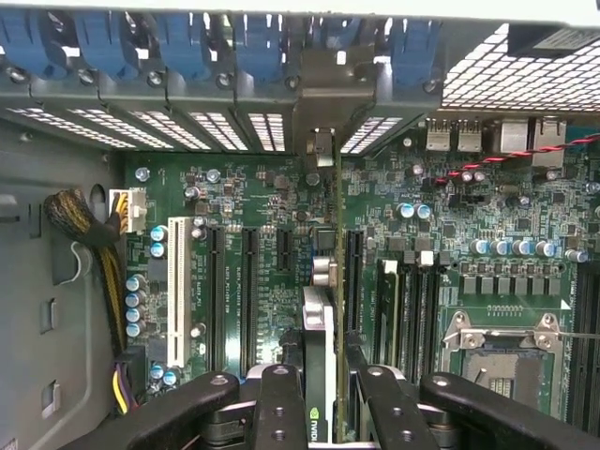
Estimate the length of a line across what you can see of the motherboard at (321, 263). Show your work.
Physical size ≈ 27.8 cm
Endpoints: (126, 254), (577, 277)
Size in the image = √((577 - 126)² + (277 - 254)²) = 452 px
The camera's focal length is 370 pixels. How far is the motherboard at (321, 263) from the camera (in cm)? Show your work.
Depth = focal length · physical size / size in the image = 370 · 27.8 / 452 = 22.8 cm
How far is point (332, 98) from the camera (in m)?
0.112
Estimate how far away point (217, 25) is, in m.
0.102
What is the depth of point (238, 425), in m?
0.094
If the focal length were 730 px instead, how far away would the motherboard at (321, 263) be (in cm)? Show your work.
Depth = focal length · physical size / size in the image = 730 · 27.8 / 452 = 44.9 cm
